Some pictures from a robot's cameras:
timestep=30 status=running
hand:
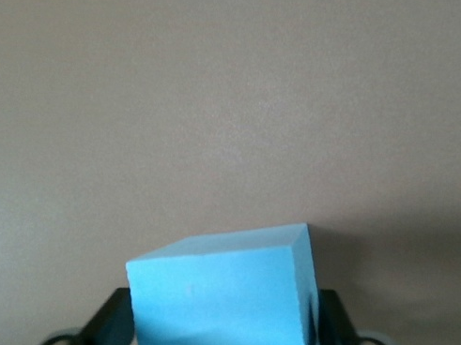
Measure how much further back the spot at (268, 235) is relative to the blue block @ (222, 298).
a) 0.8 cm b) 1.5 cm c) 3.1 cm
c)
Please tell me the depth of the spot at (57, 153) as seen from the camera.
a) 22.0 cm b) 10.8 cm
a)
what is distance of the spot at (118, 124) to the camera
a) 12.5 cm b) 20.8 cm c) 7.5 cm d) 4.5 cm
b)
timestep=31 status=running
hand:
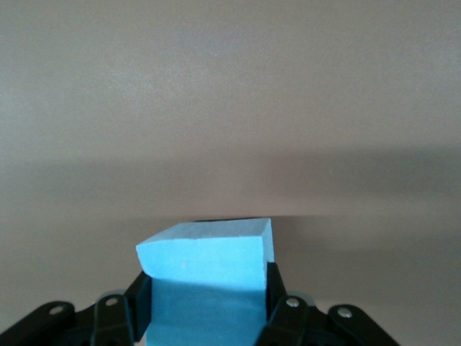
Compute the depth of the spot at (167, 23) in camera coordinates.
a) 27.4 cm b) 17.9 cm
b)
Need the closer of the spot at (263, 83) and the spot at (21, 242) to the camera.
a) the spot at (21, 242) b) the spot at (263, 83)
b)
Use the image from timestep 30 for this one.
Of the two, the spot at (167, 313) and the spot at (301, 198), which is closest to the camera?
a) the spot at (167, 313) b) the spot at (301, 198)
a)
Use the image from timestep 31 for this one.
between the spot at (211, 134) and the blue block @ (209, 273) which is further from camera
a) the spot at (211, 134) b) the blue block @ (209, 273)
a)
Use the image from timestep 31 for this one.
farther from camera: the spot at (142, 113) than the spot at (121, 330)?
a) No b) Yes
b)
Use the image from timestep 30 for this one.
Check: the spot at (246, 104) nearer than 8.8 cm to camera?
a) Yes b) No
b)
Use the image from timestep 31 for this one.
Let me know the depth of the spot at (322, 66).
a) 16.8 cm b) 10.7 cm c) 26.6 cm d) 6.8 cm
a)
